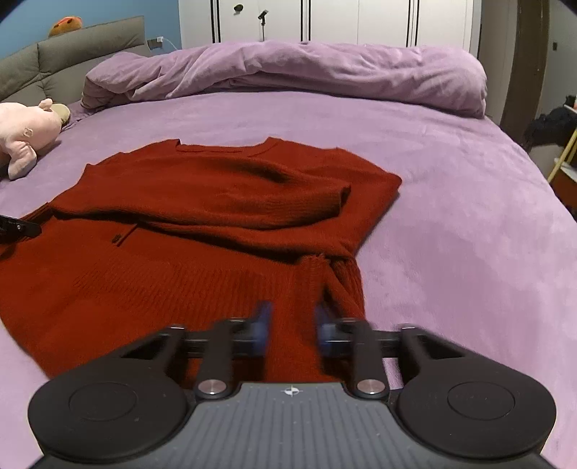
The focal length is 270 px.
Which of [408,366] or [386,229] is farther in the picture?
[386,229]

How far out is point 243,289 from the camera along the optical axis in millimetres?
158

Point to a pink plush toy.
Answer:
(25, 133)

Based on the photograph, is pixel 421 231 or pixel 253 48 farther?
pixel 253 48

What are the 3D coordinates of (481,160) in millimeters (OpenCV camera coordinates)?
(315, -140, 350)

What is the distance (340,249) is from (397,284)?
0.051m

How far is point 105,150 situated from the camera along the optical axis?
44.1 centimetres

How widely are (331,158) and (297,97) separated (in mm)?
427

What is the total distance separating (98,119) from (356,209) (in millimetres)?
1014

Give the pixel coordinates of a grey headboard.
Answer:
(71, 61)

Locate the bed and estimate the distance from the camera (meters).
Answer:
(450, 235), 0.223 meters

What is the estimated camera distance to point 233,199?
0.778ft

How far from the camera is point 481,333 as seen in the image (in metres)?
0.144

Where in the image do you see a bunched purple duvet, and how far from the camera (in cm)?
(306,72), 64.7 cm

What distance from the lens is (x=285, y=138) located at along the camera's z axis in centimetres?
39.8

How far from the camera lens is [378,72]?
61.4cm

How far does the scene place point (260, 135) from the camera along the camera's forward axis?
0.410m

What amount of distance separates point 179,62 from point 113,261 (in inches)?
36.77

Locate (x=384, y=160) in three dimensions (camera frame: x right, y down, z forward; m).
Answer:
(0.125, -0.113, 0.336)

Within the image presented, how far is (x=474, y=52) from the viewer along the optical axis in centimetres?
120.7

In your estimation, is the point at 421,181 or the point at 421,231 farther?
the point at 421,181
